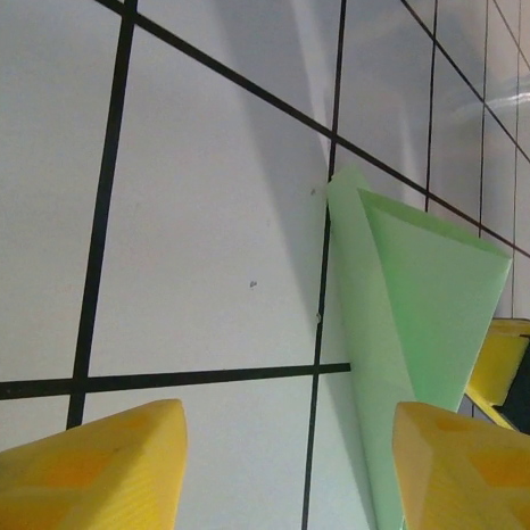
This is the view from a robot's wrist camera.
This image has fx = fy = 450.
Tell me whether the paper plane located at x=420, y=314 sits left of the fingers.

no

